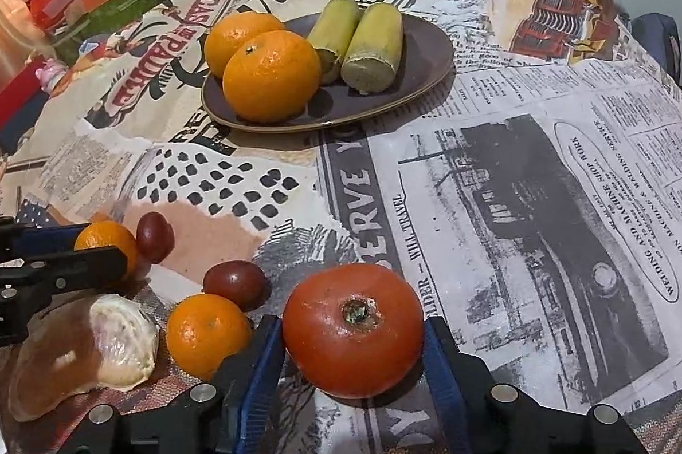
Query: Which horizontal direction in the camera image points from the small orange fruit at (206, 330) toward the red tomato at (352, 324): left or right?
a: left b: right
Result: b
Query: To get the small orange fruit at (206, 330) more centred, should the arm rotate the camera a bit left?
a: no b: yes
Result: b
